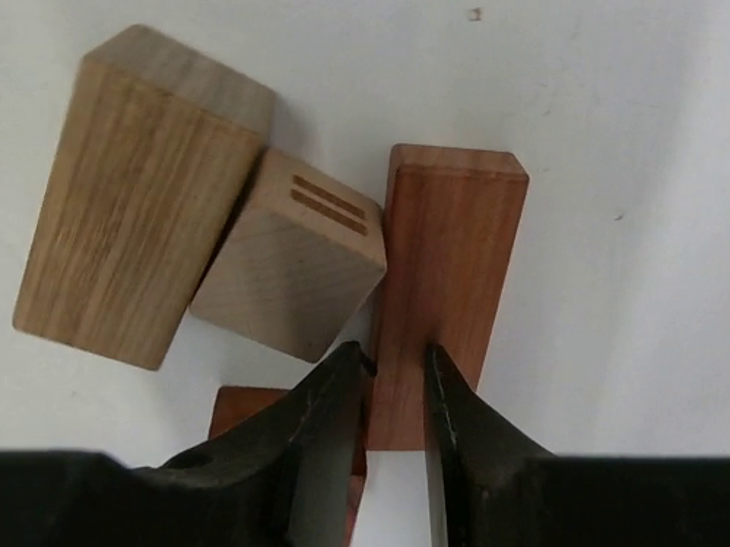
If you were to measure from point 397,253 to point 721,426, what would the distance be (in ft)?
0.481

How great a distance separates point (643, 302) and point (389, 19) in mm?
105

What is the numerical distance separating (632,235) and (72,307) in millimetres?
133

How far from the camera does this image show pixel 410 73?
4.85 inches

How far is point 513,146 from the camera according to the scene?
0.133m

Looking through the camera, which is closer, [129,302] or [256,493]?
[256,493]

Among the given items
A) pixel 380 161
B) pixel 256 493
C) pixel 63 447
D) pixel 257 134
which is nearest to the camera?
pixel 256 493

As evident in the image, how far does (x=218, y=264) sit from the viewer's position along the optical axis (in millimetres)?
110

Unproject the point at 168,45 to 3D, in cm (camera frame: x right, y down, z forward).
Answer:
(-3.8, -4.4, 11.4)

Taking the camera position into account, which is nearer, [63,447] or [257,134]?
[257,134]

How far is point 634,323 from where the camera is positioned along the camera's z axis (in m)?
0.163

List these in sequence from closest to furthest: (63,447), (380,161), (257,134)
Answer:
(257,134) < (380,161) < (63,447)

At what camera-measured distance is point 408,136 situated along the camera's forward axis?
131mm

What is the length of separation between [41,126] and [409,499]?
0.161 meters

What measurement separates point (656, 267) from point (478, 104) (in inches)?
2.80

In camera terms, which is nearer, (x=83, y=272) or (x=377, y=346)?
(x=83, y=272)

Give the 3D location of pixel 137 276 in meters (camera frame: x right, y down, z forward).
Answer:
(-0.043, 0.001, 0.113)

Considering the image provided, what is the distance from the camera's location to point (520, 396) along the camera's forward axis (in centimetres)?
17.8

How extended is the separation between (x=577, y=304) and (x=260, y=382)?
0.094 m

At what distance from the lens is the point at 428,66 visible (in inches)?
4.83

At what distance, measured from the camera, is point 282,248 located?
0.354 feet

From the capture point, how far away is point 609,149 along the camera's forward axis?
134 mm

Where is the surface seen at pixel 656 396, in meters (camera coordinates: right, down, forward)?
(0.096, 0.041, 0.181)
